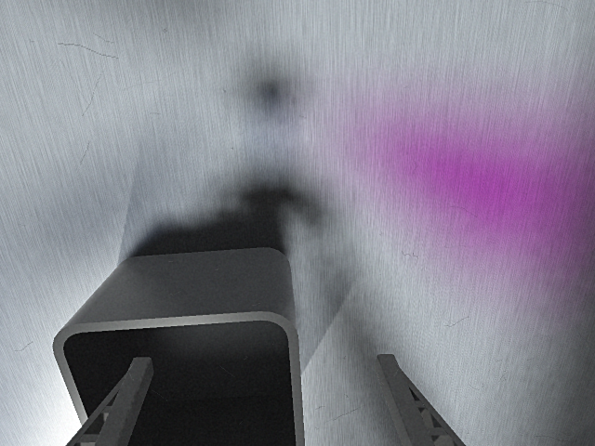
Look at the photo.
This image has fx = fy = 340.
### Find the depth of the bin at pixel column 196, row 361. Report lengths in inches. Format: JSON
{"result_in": 8.2}

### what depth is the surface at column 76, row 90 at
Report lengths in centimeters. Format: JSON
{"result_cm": 15.2}

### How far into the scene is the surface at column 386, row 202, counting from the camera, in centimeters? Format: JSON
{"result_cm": 18.3}

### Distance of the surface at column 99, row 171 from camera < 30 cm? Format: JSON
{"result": true}

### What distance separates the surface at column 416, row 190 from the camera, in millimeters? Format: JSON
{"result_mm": 182}

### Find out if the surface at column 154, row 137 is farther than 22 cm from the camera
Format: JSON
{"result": false}

